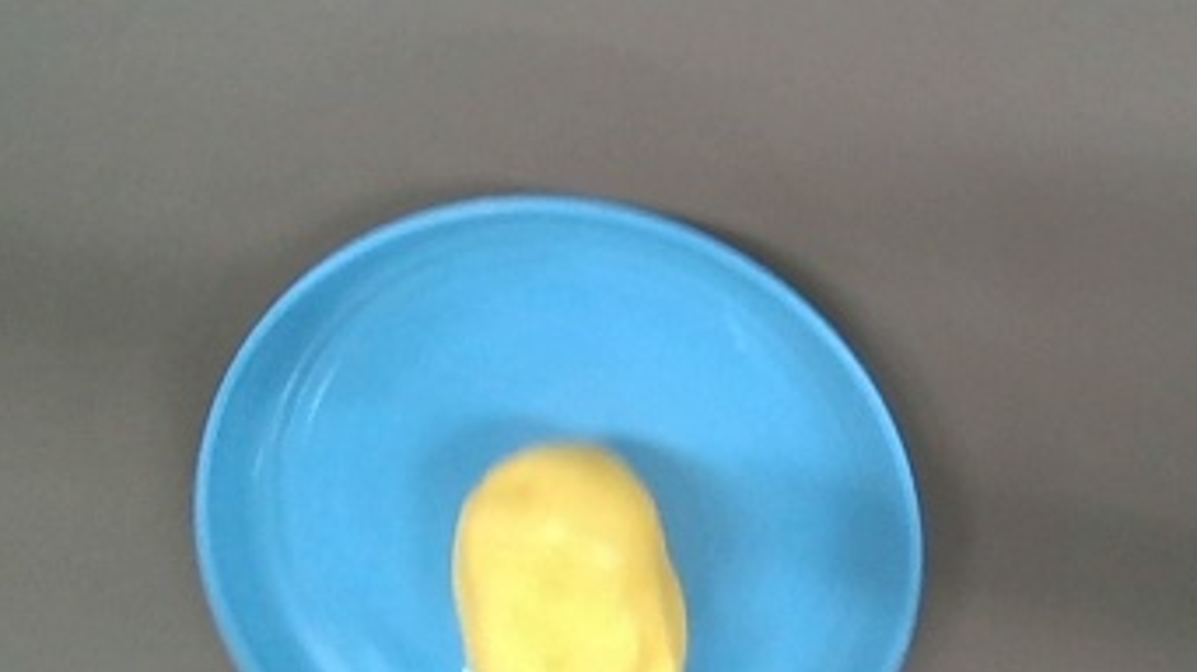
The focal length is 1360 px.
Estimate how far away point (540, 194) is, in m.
0.360
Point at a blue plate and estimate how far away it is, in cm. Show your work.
Location: (470, 334)
Opposite edges: (197, 528), (918, 528)
Apparent span = 918 - 197 = 721 px
Real span ≈ 19.6 cm
Depth = focal length × real span / apparent span = 1360 × 19.6 / 721 = 37.0 cm
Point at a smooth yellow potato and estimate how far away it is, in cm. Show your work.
Location: (565, 579)
Opposite edges: (456, 596), (680, 596)
Apparent span = 680 - 456 = 224 px
Real span ≈ 5.7 cm
Depth = focal length × real span / apparent span = 1360 × 5.7 / 224 = 34.6 cm
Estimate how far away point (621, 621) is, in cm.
34.5
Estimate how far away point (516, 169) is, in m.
0.358
